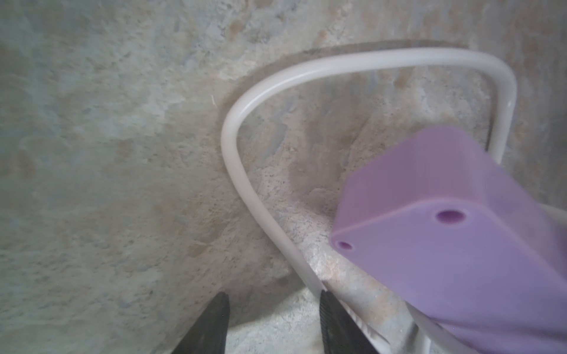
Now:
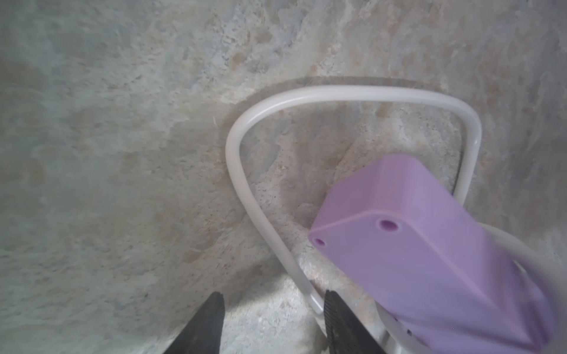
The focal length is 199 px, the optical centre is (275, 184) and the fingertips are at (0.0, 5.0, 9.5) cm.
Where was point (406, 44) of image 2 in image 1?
[427, 1]
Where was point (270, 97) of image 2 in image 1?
[274, 74]
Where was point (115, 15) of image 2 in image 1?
out of view
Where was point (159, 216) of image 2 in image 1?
[159, 208]
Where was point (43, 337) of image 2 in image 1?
[48, 337]
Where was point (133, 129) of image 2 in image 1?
[125, 113]
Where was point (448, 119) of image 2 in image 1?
[478, 86]
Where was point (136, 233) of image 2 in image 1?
[136, 227]
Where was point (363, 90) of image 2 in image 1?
[381, 56]
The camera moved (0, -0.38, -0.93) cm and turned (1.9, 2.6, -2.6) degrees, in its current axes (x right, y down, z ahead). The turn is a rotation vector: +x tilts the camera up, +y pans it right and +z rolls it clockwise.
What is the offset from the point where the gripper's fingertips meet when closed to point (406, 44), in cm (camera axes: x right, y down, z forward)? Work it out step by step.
Same point in image 1: (427, 1)
Lens distortion: small
With the camera's turn undone = (427, 1) rotated by (-1.9, -2.6, 2.6) degrees = (417, 25)
Shift in y = 25 - 44 = -19 px
Pixels from centre = 25 - 184 = -159 px
Depth = (focal length * move down - pixels from centre * move ahead) / shift = (199 * (-0.38) - (-159) * (-0.93)) / (-19) = (-75.62 - 147.87) / (-19) = -223.49 / (-19) = 11.8 cm
Right of the camera ≈ 7.8 cm
Down from the camera ≈ -7.9 cm
From the fingertips = (right, down, depth) - fingertips = (7.8, -7.9, 11.8) - (0.0, 5.0, 9.5) = (7.8, -12.9, 2.3) cm
Between the fingers? no
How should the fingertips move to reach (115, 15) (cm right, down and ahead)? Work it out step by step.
Same point in image 1: out of view, so can't triangulate
Depth by eye ≈ 8.0 cm
Right of the camera ≈ -6.4 cm
Down from the camera ≈ -6.4 cm
From the fingertips = (right, down, depth) - fingertips = (-6.4, -6.4, 8.0) - (0.0, 5.0, 9.5) = (-6.4, -11.4, -1.5) cm
Between the fingers? no
